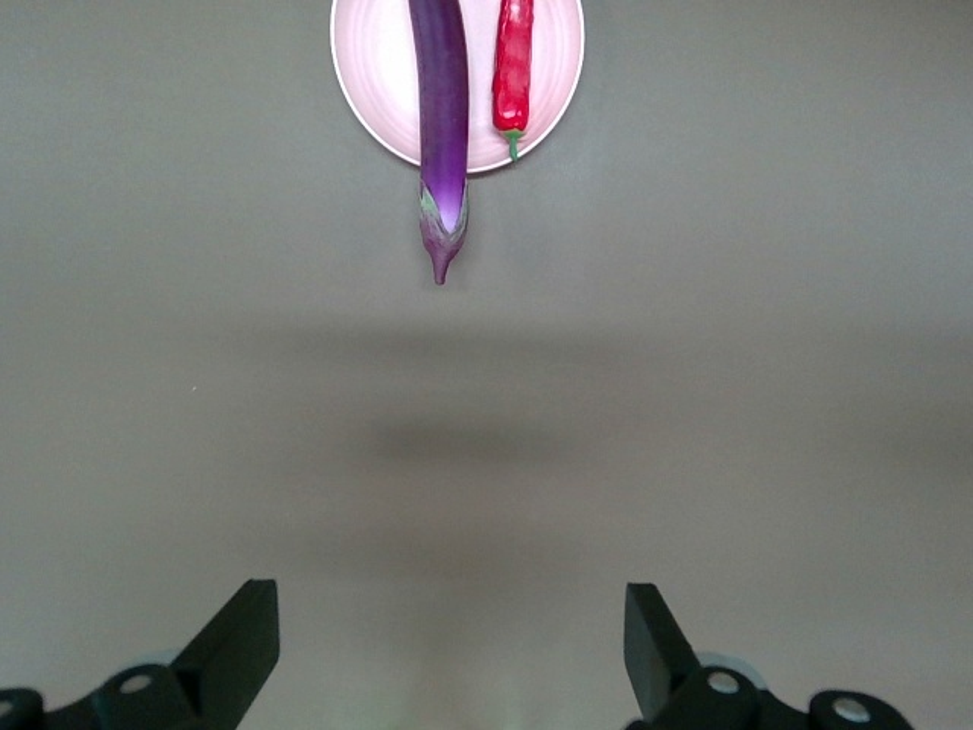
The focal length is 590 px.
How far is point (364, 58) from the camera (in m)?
0.470
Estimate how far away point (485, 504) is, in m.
0.576
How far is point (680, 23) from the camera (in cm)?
47.9
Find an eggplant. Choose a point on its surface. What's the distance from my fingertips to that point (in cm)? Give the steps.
Where the fingertips would meet: at (454, 594), depth ≈ 16.4 cm
Eggplant: at (443, 108), depth ≈ 44.3 cm
Ahead = object depth − fingertip depth = 44.3 − 16.4 = 27.9 cm
Right of the fingertips ≈ -2.6 cm
Down from the fingertips ≈ -26.1 cm
Total distance = √(ahead² + right² + down²) = √(27.9² + (-2.6)² + (-26.1)²) = 38.3 cm
